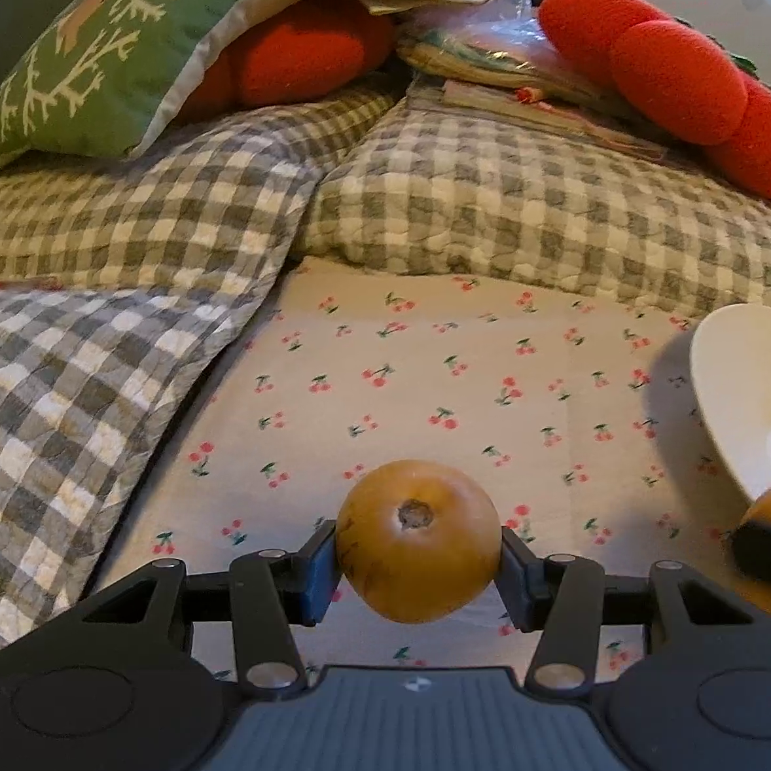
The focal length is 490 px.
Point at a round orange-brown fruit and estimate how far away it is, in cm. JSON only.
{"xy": [418, 533], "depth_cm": 11.9}
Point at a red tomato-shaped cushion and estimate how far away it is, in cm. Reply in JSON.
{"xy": [665, 67], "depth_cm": 28.4}
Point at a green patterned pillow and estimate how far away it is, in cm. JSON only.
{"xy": [112, 69], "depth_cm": 22.8}
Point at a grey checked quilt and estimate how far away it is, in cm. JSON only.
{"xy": [436, 190], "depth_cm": 29.1}
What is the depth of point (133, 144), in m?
0.25
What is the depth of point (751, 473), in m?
0.21
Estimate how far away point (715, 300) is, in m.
0.30
